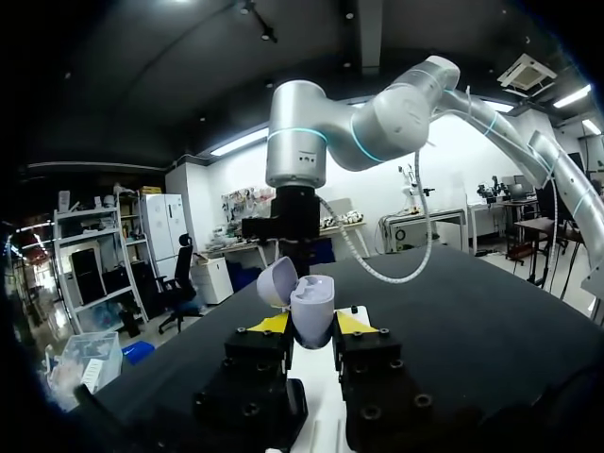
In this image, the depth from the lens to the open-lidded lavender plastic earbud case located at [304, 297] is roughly 0.1 m.
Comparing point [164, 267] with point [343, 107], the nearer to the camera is point [343, 107].
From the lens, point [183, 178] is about 3.1 m away.
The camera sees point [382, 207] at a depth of 2.9 m.
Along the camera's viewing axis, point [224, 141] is 3.0 m out.
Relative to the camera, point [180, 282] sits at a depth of 1.9 m.
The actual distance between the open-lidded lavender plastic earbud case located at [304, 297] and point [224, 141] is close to 3.8 m.
